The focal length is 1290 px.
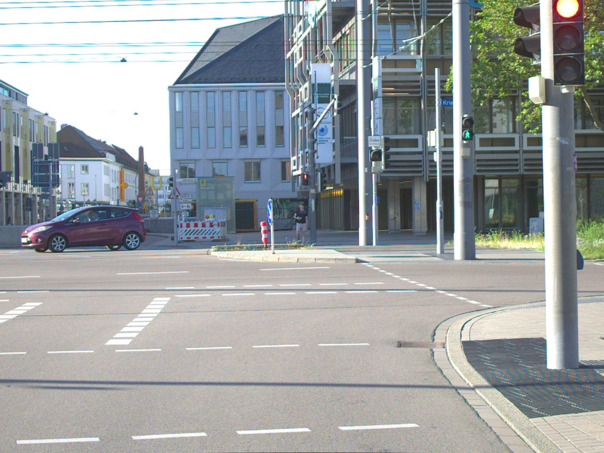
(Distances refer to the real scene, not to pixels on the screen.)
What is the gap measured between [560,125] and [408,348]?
61.7 meters

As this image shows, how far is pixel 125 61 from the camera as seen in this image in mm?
36864

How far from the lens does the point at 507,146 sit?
217 feet

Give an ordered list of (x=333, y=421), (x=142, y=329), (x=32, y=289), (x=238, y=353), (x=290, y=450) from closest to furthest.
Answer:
(x=290, y=450), (x=333, y=421), (x=238, y=353), (x=142, y=329), (x=32, y=289)

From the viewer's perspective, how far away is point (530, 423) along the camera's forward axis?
8936mm

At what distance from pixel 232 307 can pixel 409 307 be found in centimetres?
250

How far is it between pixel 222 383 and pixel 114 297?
398 inches

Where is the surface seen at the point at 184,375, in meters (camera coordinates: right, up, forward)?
(-1.04, -1.30, 11.40)

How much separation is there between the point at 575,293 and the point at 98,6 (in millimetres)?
17569

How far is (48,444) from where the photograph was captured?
8.13 metres

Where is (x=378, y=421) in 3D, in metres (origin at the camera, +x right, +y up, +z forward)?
(0.54, -1.36, 9.09)

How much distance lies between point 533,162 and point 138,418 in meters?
58.8

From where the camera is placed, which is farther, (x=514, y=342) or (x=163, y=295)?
(x=163, y=295)

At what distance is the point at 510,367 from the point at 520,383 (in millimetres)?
819

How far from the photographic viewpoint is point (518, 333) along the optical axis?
1453 cm

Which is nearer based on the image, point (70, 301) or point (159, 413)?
point (159, 413)

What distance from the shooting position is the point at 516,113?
222 feet

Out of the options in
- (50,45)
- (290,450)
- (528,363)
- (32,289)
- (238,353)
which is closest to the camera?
(290,450)

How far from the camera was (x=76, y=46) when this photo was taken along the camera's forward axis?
3370 centimetres

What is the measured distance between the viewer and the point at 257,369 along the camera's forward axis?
38.2 feet

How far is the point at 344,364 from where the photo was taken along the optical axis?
12.1m

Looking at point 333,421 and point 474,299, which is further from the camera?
point 474,299

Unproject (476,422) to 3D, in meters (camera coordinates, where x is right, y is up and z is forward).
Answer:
(1.20, -1.34, 8.93)
